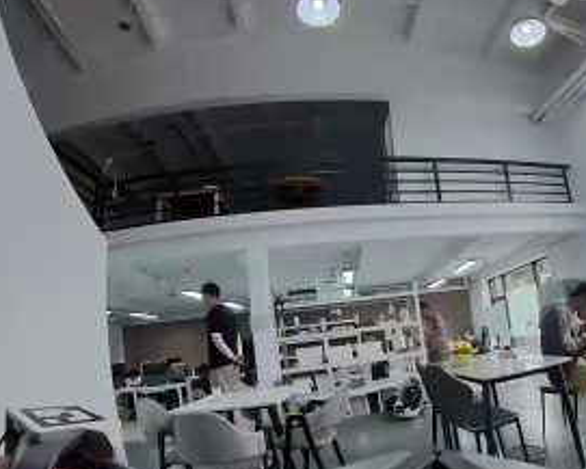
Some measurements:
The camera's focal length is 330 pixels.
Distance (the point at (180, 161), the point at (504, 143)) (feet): 21.4
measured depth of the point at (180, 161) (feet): 25.1
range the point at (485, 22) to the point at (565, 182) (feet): 9.7
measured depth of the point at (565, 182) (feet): 13.5
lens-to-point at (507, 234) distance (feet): 13.1
